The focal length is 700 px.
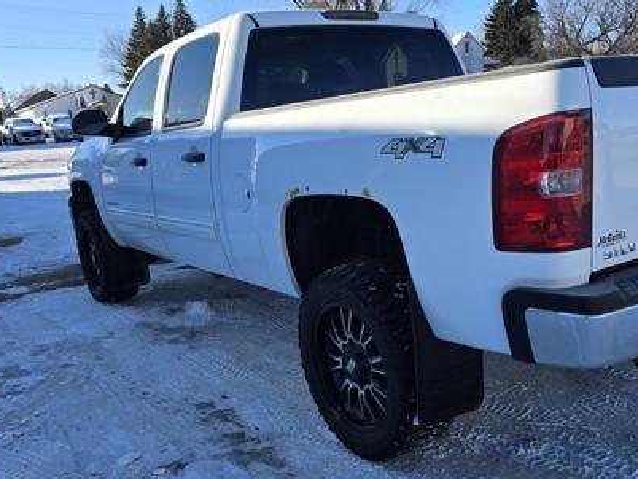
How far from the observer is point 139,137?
192 inches

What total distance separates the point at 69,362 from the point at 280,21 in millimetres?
2441

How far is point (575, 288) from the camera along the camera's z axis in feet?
6.74

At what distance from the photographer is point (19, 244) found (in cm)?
915

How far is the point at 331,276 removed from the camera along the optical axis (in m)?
2.98

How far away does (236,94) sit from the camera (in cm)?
381

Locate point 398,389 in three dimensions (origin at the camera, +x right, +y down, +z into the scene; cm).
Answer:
(31, 58, 268)

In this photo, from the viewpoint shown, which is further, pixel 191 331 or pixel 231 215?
pixel 191 331

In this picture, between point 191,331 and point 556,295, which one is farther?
point 191,331

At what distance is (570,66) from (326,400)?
1.82 m

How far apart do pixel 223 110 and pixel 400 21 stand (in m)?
1.40

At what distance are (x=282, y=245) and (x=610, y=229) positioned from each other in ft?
5.26

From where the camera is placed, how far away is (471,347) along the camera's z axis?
252 cm

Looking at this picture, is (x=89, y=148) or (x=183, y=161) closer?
(x=183, y=161)

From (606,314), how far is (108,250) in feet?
14.9

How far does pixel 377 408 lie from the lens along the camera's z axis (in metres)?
2.93

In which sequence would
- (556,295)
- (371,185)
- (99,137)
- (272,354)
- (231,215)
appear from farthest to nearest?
(99,137) > (272,354) > (231,215) > (371,185) > (556,295)

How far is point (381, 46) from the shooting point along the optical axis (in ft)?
14.1

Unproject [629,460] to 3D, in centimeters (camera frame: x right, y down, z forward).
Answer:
(126, 90, 271)

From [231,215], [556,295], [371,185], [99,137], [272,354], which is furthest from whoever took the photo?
[99,137]

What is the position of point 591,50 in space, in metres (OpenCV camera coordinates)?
(21.13, -14.72, 53.67)

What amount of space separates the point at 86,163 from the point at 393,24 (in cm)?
283

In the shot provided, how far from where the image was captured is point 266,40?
155 inches
